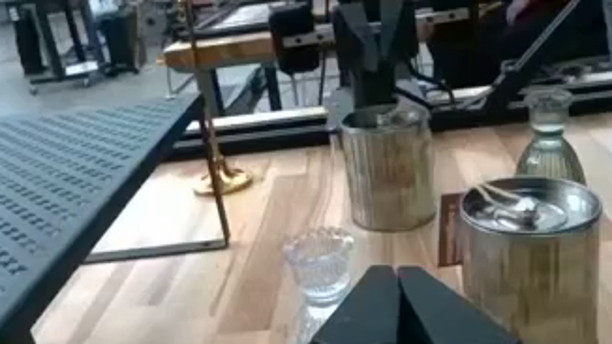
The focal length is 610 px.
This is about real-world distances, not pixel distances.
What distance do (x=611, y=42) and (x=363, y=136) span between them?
0.421 m

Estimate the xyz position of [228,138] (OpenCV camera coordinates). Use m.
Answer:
(-0.100, -0.043, 0.803)

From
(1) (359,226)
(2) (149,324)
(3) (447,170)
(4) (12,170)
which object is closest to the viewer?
(4) (12,170)

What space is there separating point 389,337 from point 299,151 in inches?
26.96

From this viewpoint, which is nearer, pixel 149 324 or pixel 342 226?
pixel 149 324

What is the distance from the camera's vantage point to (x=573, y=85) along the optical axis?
0.762 metres

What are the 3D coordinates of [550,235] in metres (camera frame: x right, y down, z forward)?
(0.124, 0.032, 0.299)

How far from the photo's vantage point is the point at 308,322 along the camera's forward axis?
1.384 ft

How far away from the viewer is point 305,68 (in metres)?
0.573

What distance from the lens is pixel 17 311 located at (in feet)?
0.739

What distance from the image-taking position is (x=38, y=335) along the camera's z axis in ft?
1.525

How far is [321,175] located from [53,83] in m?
3.790

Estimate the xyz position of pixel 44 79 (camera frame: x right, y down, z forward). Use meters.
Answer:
(-1.713, -0.600, 4.117)

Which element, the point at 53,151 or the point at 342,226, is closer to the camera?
the point at 53,151

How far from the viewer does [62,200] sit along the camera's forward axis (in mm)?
322

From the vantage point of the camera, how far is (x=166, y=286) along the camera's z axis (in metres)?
0.501

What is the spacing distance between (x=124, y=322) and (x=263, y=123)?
16.23 inches

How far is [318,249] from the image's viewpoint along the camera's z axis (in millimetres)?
339

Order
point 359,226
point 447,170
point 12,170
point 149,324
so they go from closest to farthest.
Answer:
1. point 12,170
2. point 149,324
3. point 359,226
4. point 447,170

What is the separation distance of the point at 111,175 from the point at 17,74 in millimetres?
4416

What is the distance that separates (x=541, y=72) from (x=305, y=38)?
33.8 cm

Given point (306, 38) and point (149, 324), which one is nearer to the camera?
point (149, 324)

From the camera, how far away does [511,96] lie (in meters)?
0.739
